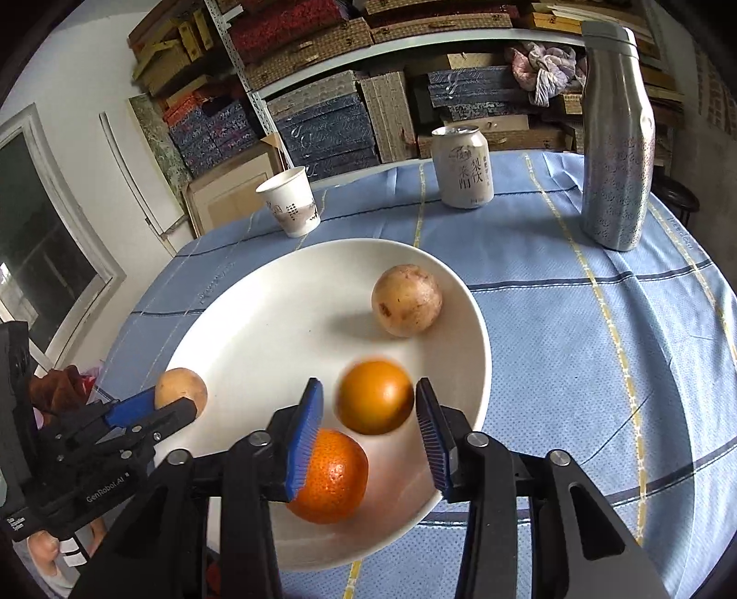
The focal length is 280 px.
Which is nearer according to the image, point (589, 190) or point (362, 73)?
point (589, 190)

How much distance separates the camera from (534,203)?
268 millimetres

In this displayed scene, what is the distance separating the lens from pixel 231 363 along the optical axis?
0.745 feet

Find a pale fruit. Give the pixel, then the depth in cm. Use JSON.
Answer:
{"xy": [406, 299], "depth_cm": 16.4}

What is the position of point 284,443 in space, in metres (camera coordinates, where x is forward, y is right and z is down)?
(0.075, -0.026, 0.038)

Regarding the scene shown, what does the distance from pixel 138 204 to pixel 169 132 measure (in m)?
0.47

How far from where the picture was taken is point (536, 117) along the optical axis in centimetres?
79.3

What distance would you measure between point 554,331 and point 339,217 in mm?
305

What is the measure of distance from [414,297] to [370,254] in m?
0.09

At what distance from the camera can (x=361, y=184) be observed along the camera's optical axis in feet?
1.35

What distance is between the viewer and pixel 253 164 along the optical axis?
1.05m

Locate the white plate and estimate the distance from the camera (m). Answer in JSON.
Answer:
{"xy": [258, 318], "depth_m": 0.253}

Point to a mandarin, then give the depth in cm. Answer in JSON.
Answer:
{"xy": [332, 477], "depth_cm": 10.1}

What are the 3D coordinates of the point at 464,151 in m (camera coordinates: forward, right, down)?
(0.242, 0.095, -0.164)

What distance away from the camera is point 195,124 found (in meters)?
1.01

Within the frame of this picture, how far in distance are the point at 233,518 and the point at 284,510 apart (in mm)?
110

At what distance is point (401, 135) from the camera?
3.282ft

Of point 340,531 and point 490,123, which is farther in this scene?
point 490,123

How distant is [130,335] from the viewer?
14.09 inches

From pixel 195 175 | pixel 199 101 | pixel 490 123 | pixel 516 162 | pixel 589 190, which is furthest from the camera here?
pixel 195 175
